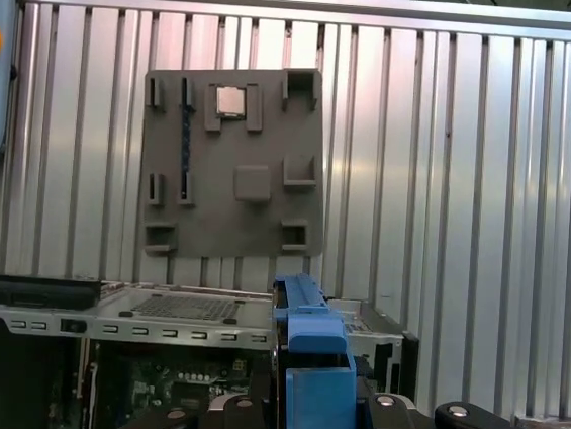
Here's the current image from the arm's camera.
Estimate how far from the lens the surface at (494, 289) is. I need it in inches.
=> 18.8 inches
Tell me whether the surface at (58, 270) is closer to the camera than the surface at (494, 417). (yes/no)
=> no
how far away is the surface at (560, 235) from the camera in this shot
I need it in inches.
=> 19.0 inches
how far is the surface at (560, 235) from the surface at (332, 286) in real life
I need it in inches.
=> 11.1 inches
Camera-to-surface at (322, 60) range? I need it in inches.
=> 19.1 inches
